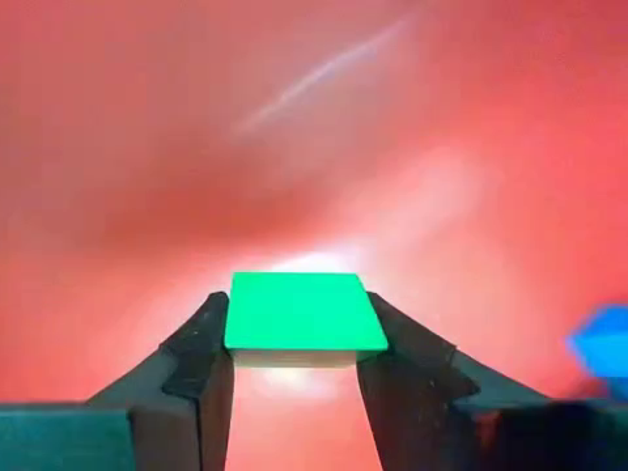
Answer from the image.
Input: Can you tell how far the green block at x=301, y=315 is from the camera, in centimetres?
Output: It's 9.0 centimetres away.
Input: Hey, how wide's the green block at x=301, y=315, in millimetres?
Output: Around 31 millimetres, I'd say.
